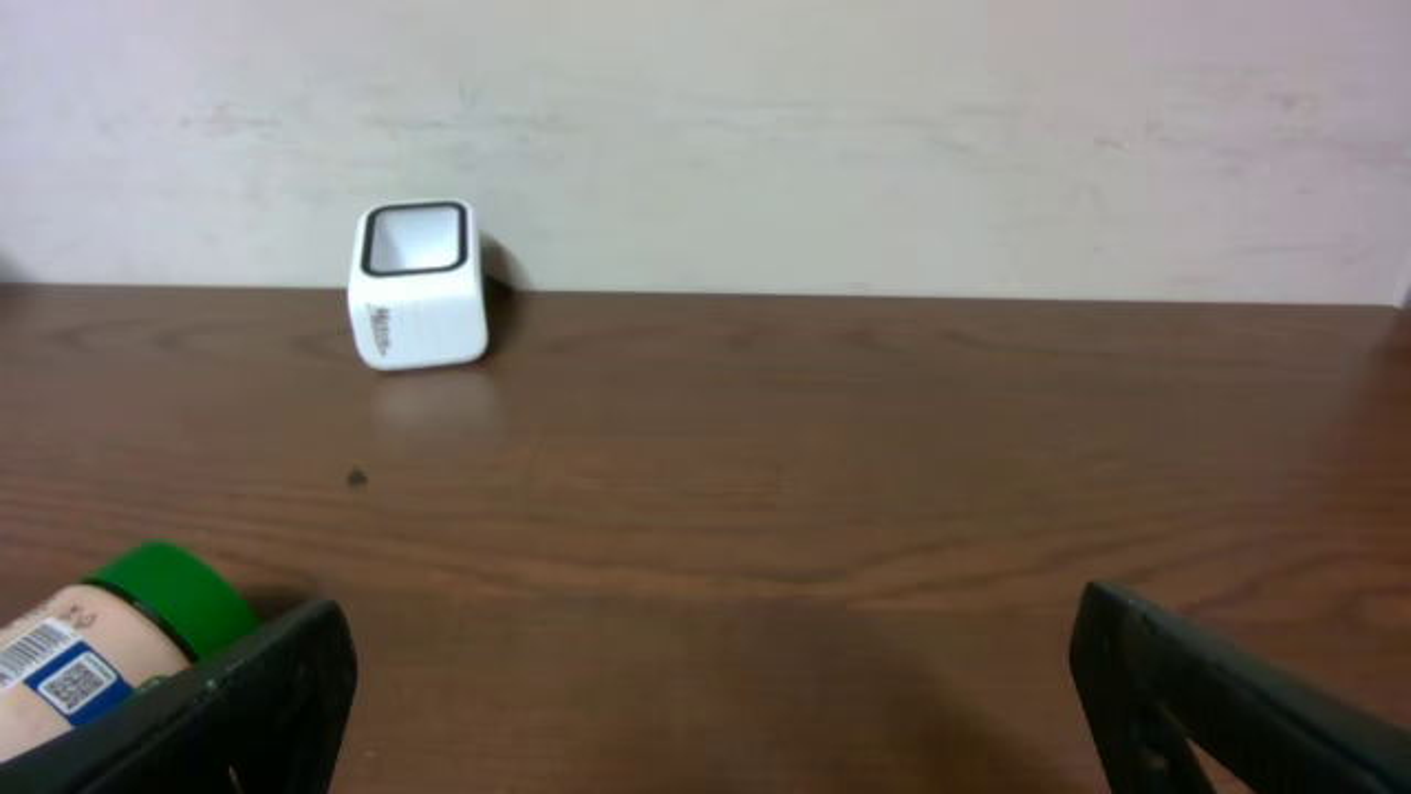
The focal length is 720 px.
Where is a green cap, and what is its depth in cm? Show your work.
Position in the image: (173, 587)
Edges: (161, 619), (201, 563)
Size in pixels = √((201 − 161)² + (619 − 563)²) = 69 px
Real size ≈ 2.3 cm
Depth = focal length × real size ÷ size in pixels = 720 × 2.3 ÷ 69 = 24.0 cm
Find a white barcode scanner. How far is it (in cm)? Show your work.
Position in the image: (413, 283)
Edges: (348, 292), (480, 278)
Size in pixels = √((480 − 348)² + (292 − 278)²) = 133 px
Real size ≈ 8.4 cm
Depth = focal length × real size ÷ size in pixels = 720 × 8.4 ÷ 133 = 45.5 cm
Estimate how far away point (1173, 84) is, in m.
0.491
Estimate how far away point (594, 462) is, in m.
0.404
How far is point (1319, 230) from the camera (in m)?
0.536
